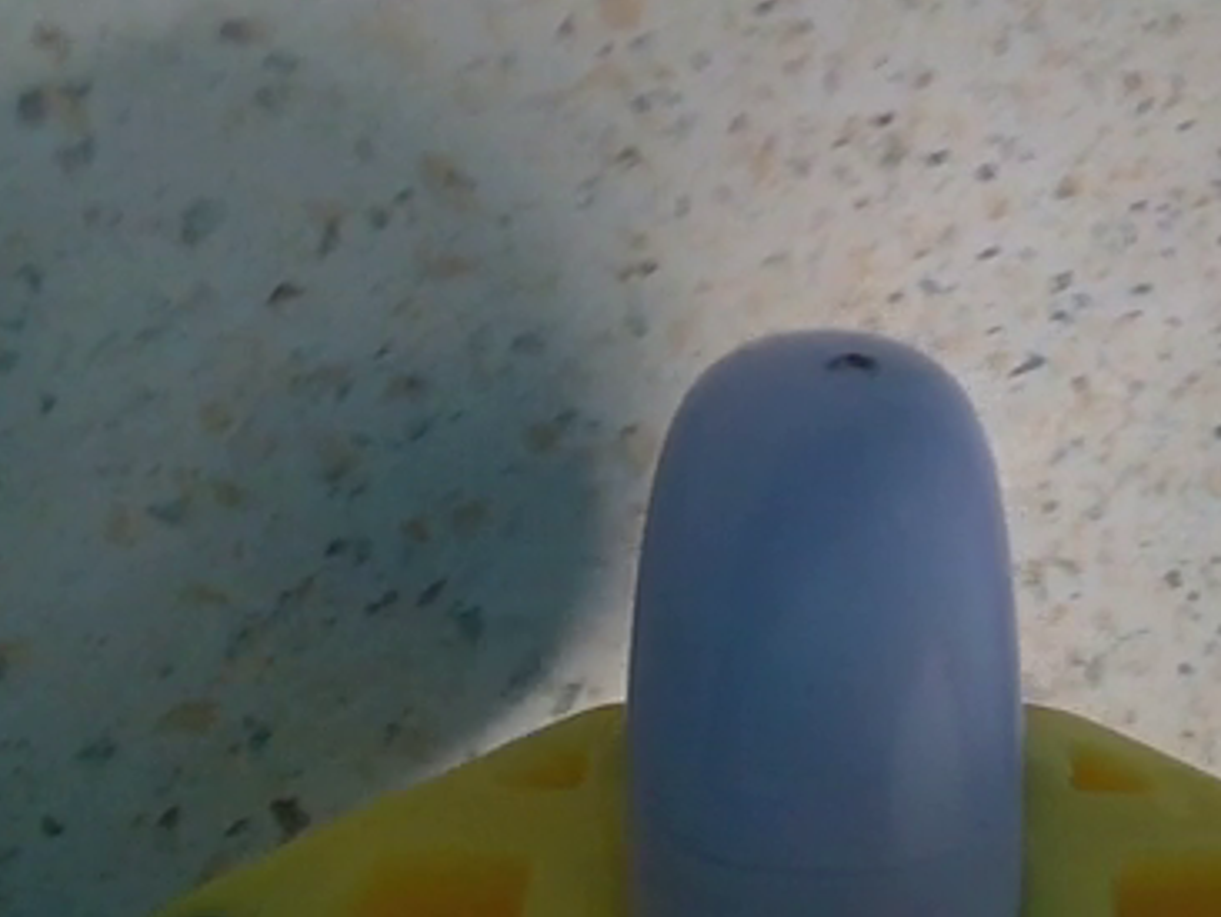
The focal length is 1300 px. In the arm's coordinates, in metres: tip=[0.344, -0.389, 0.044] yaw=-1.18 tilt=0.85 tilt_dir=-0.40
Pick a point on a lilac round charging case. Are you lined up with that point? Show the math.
Lilac round charging case: at (825, 678)
Spot straight below the gripper: (614, 710)
Gap right in the picture ≈ -0.019 m (as if seen from straight overhead; perspective puts the point's pixel right of the landing spot)
Gap up in the picture ≈ 0.013 m
Picture right, in the arm's axes = (cos(yaw), sin(yaw)) = (cos(-1.18), sin(-1.18)) = (0.381, -0.925)
Picture up, in the arm's axes = (-sin(yaw), cos(yaw)) = (0.925, 0.381)
Move = gap right * picture right + gap up * picture up = -0.019 * (0.381, -0.925) + 0.013 * (0.925, 0.381) = (0.005, 0.023) m
Target = tip + move = (0.344, -0.389) + (0.005, 0.023) = (0.349, -0.366) m
Distance to move = sqrt(0.005^2 + 0.023^2) = 0.024 m
Lined up (within 0.02 m)? 0.024 >= 0.02, so no
